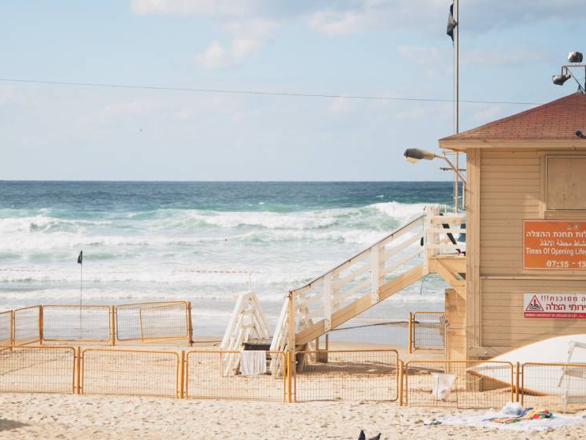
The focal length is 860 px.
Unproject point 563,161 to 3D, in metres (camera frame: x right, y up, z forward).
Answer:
(5.06, 1.10, 15.97)

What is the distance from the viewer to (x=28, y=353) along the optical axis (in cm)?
1988

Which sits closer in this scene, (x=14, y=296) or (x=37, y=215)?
(x=14, y=296)

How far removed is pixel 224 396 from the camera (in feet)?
52.2

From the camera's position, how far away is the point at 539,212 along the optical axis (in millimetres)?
16067

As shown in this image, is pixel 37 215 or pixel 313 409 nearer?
pixel 313 409

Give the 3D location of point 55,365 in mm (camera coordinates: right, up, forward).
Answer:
(-5091, -3136, 18708)

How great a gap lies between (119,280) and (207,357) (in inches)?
730

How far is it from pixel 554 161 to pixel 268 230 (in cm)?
4519

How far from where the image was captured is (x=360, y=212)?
243ft

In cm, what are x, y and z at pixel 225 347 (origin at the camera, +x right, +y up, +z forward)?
(-150, -282, 1910)

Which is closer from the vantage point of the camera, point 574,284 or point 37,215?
point 574,284

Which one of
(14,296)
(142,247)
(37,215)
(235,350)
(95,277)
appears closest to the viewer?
(235,350)

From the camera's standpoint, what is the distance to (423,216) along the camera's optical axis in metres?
17.7

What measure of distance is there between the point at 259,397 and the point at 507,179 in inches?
244

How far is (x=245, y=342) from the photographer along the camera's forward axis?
18.9 m

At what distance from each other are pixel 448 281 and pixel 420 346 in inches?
170

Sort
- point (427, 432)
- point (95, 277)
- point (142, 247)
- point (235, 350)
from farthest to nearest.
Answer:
point (142, 247)
point (95, 277)
point (235, 350)
point (427, 432)

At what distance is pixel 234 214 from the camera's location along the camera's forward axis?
72.8 m

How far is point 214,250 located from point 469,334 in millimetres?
35174

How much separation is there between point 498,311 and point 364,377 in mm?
3329

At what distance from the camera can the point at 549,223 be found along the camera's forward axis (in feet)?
52.6

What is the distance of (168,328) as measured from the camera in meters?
24.0
